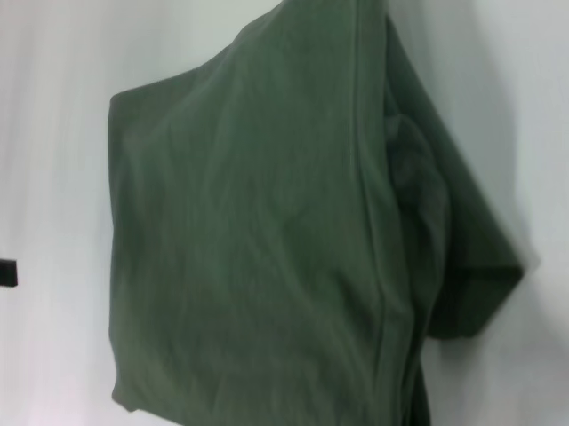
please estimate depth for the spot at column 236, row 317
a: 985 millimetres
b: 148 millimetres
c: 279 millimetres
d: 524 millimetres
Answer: c
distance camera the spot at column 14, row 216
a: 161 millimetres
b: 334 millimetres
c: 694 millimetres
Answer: c
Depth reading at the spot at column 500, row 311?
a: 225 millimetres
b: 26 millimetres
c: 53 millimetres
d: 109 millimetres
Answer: a
